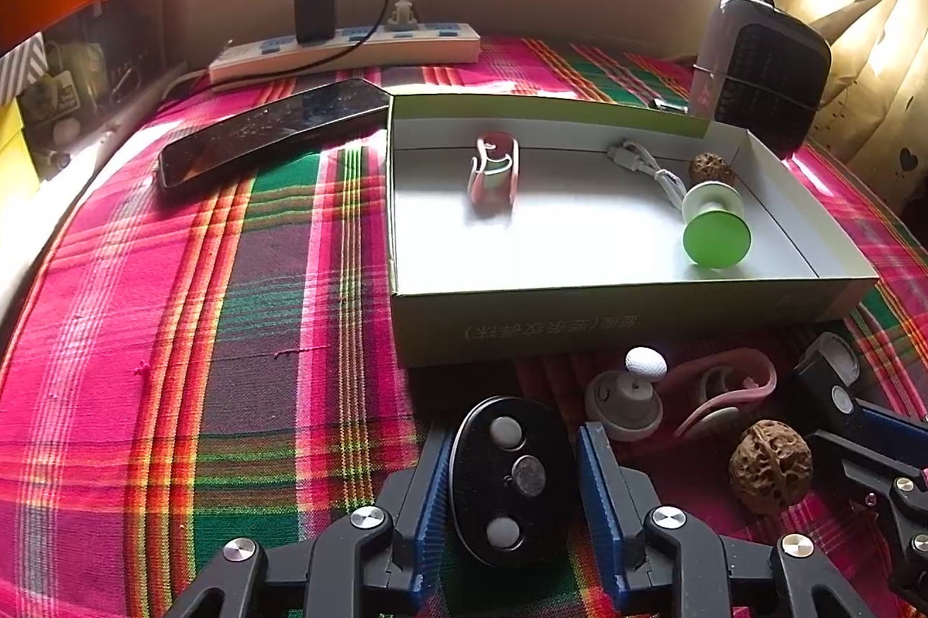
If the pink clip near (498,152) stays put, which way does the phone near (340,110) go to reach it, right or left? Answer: Right.
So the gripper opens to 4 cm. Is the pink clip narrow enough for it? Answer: Yes.
